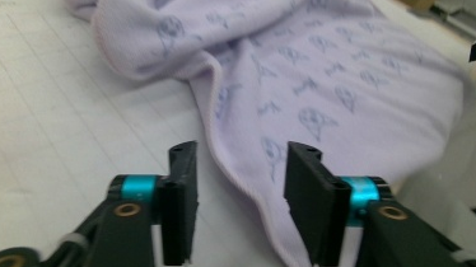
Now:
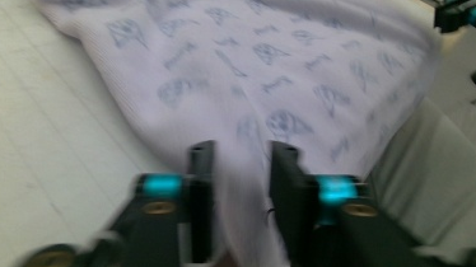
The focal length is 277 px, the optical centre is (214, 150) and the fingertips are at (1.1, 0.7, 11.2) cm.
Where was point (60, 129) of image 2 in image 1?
[112, 157]
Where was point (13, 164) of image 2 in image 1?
[69, 194]
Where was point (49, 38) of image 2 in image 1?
[96, 61]
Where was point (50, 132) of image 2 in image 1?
[103, 161]
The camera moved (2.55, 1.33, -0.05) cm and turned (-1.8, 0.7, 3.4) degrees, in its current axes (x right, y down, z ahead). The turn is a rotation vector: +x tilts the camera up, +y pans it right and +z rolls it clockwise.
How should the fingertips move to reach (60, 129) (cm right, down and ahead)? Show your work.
Same point in image 1: (112, 157)
Lens distortion: small
Corrected for the turn = (112, 157) rotated by (1.8, -0.7, -3.4) degrees = (109, 154)
Shift in x = 109 - 60 = 49 px
Pixels from centre = 109 - 214 = -105 px
Depth = (focal length × move right - pixels from centre × move ahead) / shift = (277 × 2.55 - (-105) × (-0.05)) / 49 = (706.35 - 5.25) / 49 = 701.1 / 49 = 14.3 cm
Right of the camera = (x - centre x) × depth / focal length = (60 - 214) × 14.3 / 277 = -8.0 cm
Down from the camera = (y - centre y) × depth / focal length = (129 - 150) × 14.3 / 277 = -1.1 cm
Offset = (right, down, depth) - fingertips = (-8.0, -1.1, 14.3) - (1.1, 0.7, 11.2) = (-9.1, -1.8, 3.1) cm
Between the fingers? no
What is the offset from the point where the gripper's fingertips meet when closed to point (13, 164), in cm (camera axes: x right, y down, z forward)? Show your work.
Same point in image 1: (69, 194)
Lens distortion: small
Corrected for the turn = (69, 194) rotated by (1.8, -0.7, -3.4) degrees = (68, 194)
Shift in x = 68 - 13 = 55 px
Pixels from centre = 68 - 214 = -146 px
Depth = (focal length × move right - pixels from centre × move ahead) / shift = (277 × 2.55 - (-146) × (-0.05)) / 55 = (706.35 - 7.3) / 55 = 699.05 / 55 = 12.7 cm
Right of the camera = (x - centre x) × depth / focal length = (13 - 214) × 12.7 / 277 = -9.2 cm
Down from the camera = (y - centre y) × depth / focal length = (164 - 150) × 12.7 / 277 = 0.6 cm
Offset = (right, down, depth) - fingertips = (-9.2, 0.6, 12.7) - (1.1, 0.7, 11.2) = (-10.3, -0.1, 1.5) cm
Between the fingers? no
